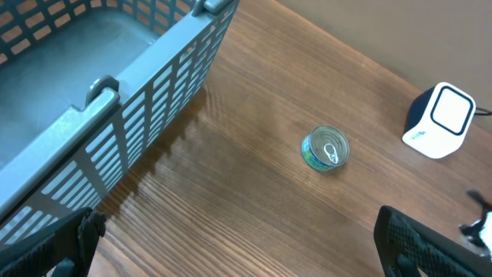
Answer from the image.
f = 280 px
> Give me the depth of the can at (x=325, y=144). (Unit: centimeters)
Estimated at 47.0cm.
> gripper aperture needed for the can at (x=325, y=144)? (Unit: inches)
About 3.2in across.
